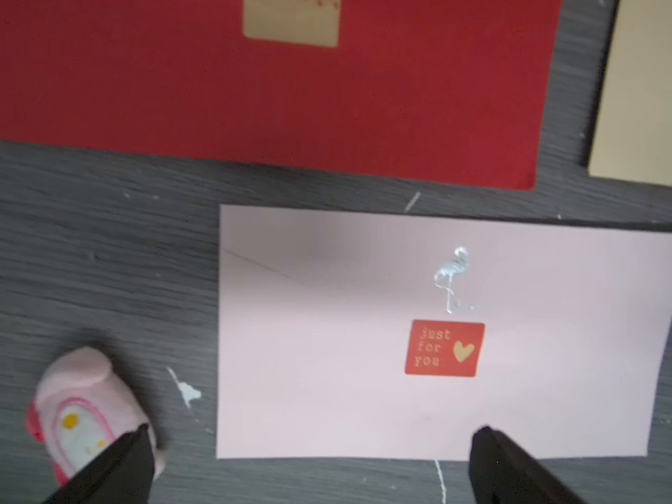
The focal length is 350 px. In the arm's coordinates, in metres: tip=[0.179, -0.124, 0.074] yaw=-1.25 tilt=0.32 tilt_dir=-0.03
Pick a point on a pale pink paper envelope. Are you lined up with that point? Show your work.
Pale pink paper envelope: pixel (328, 288)
Going straight down, the gripper lands at: (287, 353)
Offset right in the image ≈ 0.018 m
Offset up in the image ≈ 0.027 m
Image right, in the arm's axes = (cos(yaw), sin(yaw)) = (cos(-1.25), sin(-1.25)) = (0.315, -0.949)
Image up, in the arm's axes = (-sin(yaw), cos(yaw)) = (0.949, 0.315)
Move = offset right × image right + offset up × image up = 0.018 × (0.315, -0.949) + 0.027 × (0.949, 0.315) = (0.031, -0.009) m
Target = tip + move = (0.179, -0.124) + (0.031, -0.009) = (0.210, -0.133) m
Length of the move = √(0.031² + (-0.009)²) = 0.032 m
Lined up (within 0.02 m)? 0.032 ≥ 0.02, so no
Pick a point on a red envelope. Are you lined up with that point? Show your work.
Red envelope: pixel (114, 57)
Going straight down, the gripper lands at: (287, 353)
Offset right in the image ≈ -0.063 m
Offset up in the image ≈ 0.113 m
Image right, in the arm's axes = (cos(yaw), sin(yaw)) = (cos(-1.25), sin(-1.25)) = (0.315, -0.949)
Image up, in the arm's axes = (-sin(yaw), cos(yaw)) = (0.949, 0.315)
Move = offset right × image right + offset up × image up = -0.063 × (0.315, -0.949) + 0.113 × (0.949, 0.315) = (0.087, 0.095) m
Target = tip + move = (0.179, -0.124) + (0.087, 0.095) = (0.266, -0.029) m
Length of the move = √(0.087² + 0.095²) = 0.129 m
Lined up (within 0.02 m)? 0.129 ≥ 0.02, so no
